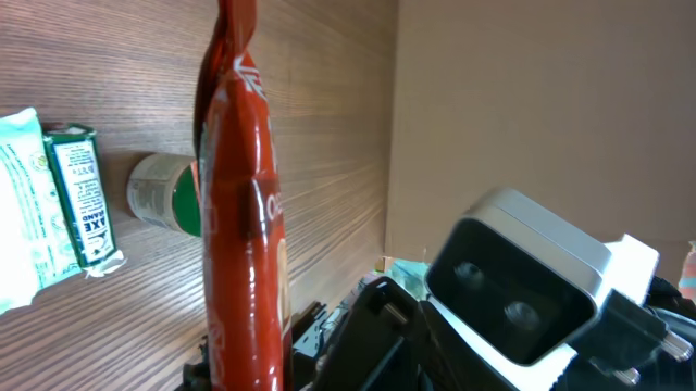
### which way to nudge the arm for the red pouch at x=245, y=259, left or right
Left.

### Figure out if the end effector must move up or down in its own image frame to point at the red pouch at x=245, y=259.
Up.

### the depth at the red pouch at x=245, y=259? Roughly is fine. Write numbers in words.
Seven centimetres.

